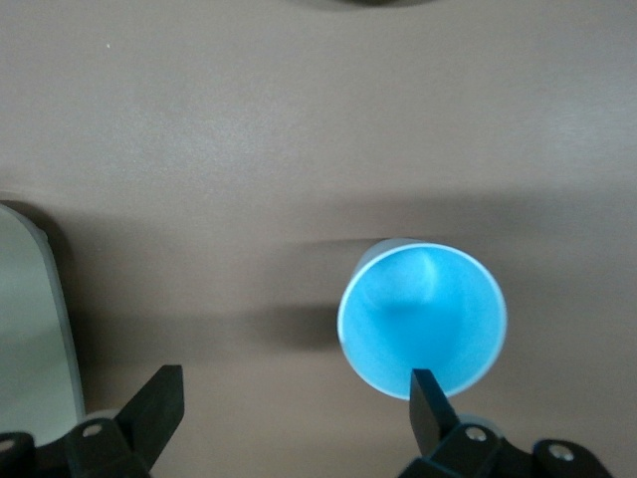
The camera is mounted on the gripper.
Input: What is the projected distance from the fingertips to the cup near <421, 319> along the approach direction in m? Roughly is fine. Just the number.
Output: 0.09
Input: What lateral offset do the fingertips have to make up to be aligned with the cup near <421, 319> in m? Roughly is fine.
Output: right 0.08
